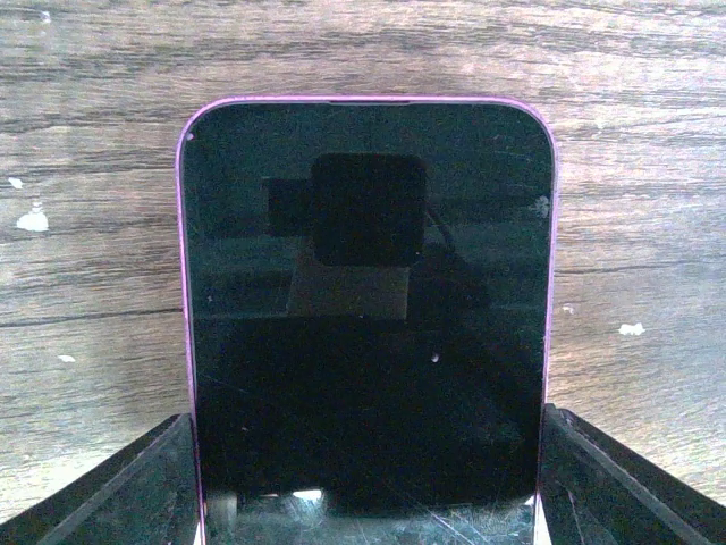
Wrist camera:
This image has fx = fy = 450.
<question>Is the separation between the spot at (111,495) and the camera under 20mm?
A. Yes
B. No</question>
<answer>B.</answer>
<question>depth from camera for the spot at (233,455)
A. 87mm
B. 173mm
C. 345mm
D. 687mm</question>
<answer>A.</answer>
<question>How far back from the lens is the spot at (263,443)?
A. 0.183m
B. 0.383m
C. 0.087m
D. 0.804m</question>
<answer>C.</answer>
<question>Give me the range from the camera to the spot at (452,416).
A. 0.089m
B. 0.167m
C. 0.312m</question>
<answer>A.</answer>
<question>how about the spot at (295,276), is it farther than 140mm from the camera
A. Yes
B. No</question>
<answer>B.</answer>
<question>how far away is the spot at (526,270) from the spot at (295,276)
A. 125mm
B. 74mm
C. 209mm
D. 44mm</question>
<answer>D.</answer>
